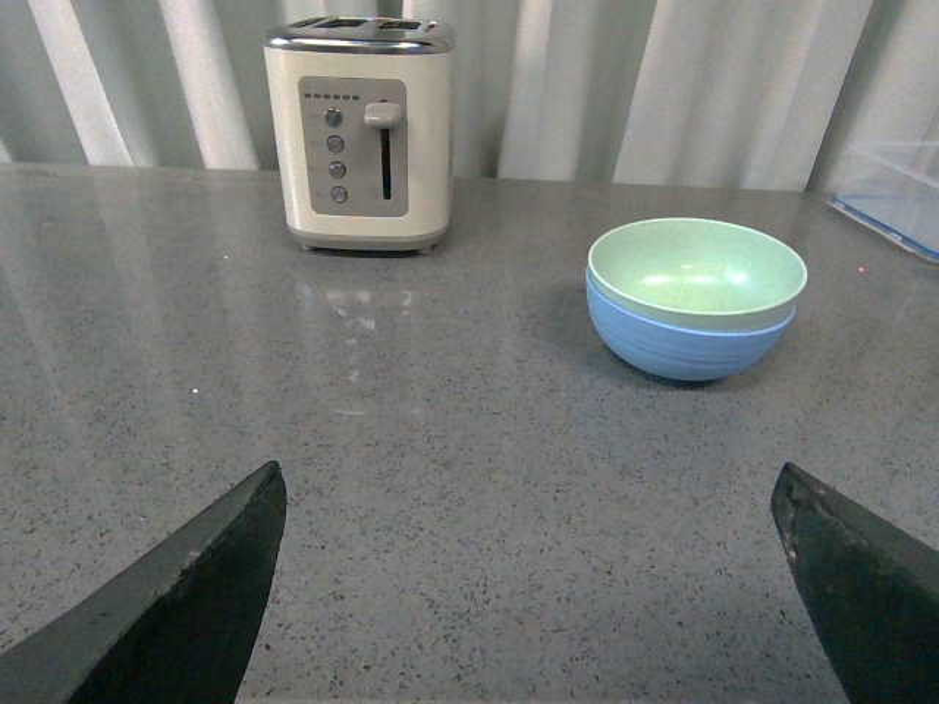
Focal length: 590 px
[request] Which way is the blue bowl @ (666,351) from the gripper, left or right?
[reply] right
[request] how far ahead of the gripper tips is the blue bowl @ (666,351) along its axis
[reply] approximately 232 millimetres
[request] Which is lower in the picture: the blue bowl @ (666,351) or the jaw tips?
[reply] the jaw tips
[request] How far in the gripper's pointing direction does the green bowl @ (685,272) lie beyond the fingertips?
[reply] approximately 341 millimetres
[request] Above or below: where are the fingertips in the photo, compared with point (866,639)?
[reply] above
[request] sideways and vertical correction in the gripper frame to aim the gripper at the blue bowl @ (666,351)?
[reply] 111 millimetres to the right, then 103 millimetres down
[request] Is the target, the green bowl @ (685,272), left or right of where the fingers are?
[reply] right
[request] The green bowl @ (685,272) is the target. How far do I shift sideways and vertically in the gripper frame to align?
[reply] 157 millimetres to the right, then 94 millimetres down
